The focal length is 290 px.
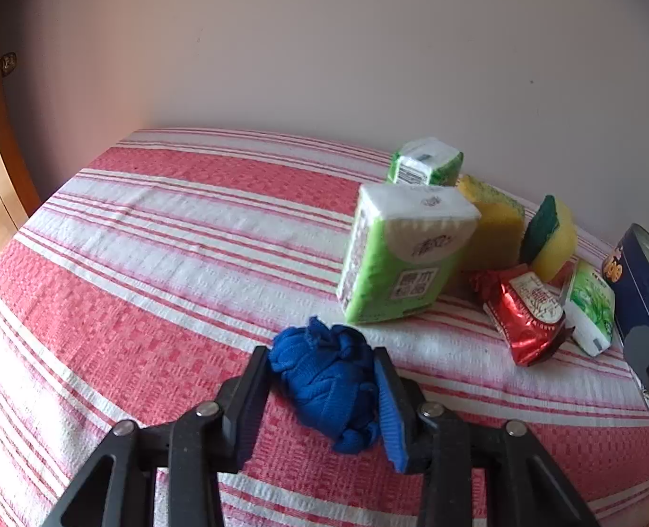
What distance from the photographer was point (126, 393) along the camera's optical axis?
0.103 metres

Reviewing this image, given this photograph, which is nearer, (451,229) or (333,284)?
(451,229)

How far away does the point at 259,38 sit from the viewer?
240 millimetres

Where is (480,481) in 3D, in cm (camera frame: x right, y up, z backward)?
(7.4, -9.9, -9.1)

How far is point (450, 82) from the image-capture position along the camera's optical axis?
0.236 m

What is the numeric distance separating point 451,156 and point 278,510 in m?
0.187

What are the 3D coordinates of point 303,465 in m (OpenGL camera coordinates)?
(-0.008, -0.081, -0.096)

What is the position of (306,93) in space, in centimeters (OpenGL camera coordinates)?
(-1.9, 18.9, -28.0)

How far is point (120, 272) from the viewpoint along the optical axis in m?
0.151

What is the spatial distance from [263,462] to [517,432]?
94 mm

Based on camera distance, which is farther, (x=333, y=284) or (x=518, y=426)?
(x=333, y=284)

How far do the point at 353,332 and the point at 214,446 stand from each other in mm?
68

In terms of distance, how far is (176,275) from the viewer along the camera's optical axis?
0.155m

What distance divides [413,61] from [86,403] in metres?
0.369

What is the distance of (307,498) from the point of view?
8.6 cm

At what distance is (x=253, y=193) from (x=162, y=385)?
0.511 feet

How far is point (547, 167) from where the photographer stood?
0.849ft

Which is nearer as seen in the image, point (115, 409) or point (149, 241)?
point (115, 409)

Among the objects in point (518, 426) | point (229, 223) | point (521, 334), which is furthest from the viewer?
point (229, 223)

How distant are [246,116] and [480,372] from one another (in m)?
0.346

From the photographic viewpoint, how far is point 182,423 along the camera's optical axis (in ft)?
0.211

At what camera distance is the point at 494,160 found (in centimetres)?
28.0

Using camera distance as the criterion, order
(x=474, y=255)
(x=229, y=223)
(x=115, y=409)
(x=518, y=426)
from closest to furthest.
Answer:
(x=518, y=426)
(x=115, y=409)
(x=474, y=255)
(x=229, y=223)
